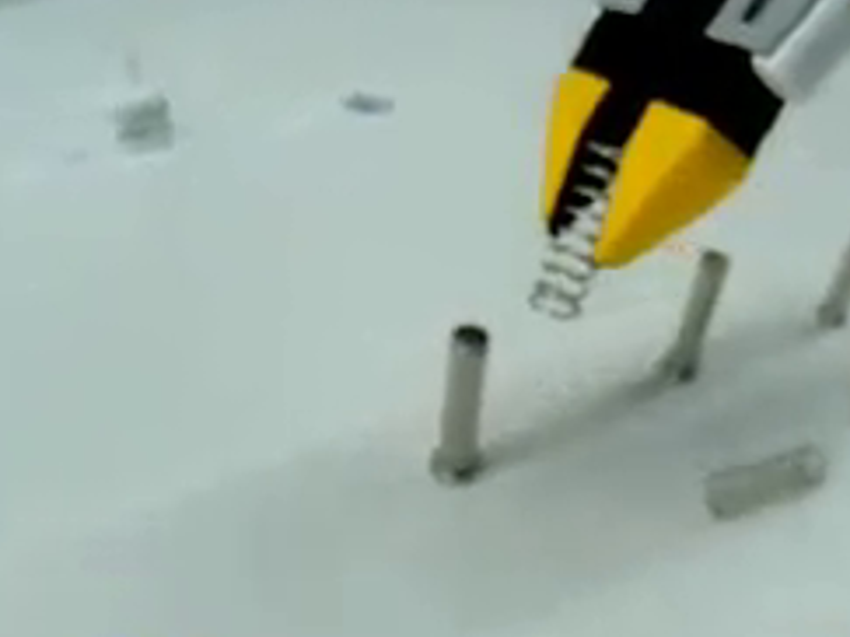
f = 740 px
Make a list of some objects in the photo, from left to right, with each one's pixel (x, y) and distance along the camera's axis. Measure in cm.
1. small white object: [141, 120]; 39.9 cm
2. metal peg: [456, 456]; 24.3 cm
3. metal peg: [680, 362]; 30.9 cm
4. small white object: [732, 491]; 25.1 cm

